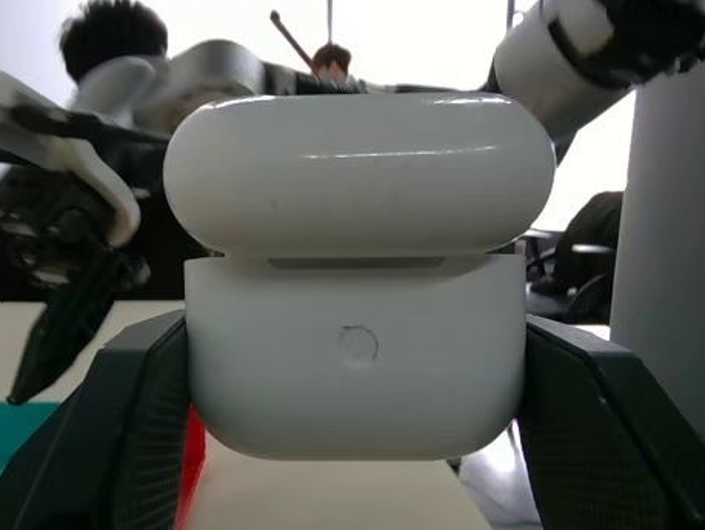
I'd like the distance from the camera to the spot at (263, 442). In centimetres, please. ~8.9 centimetres
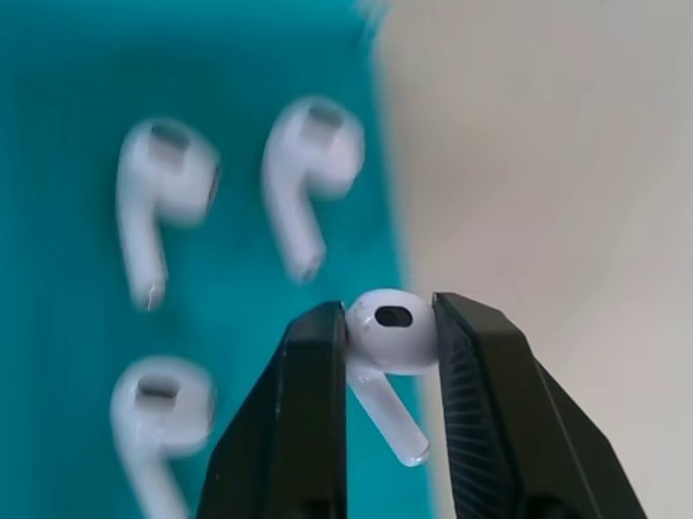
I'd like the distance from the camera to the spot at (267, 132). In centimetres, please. ~16.0 centimetres
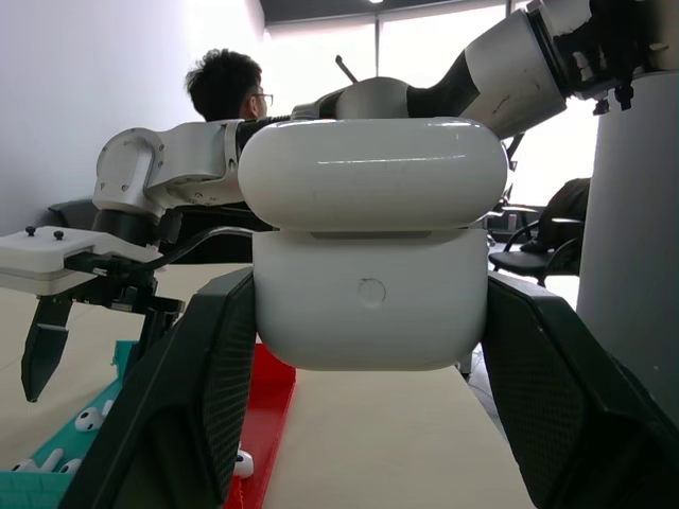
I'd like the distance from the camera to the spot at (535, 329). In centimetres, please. ~7.0 centimetres
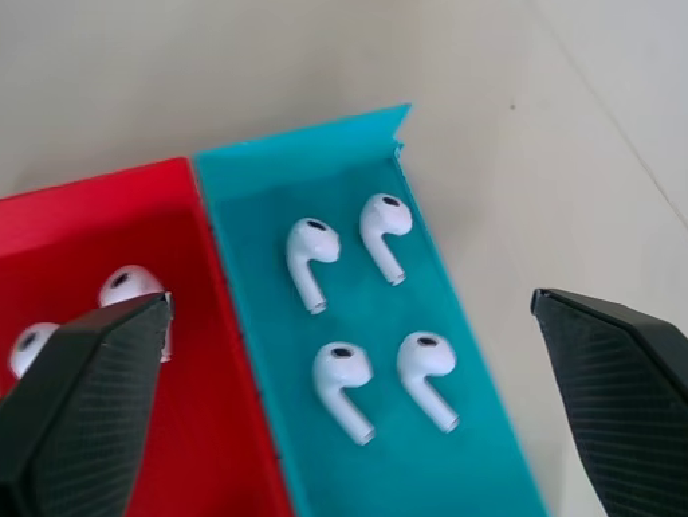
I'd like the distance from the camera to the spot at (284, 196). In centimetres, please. ~23.5 centimetres
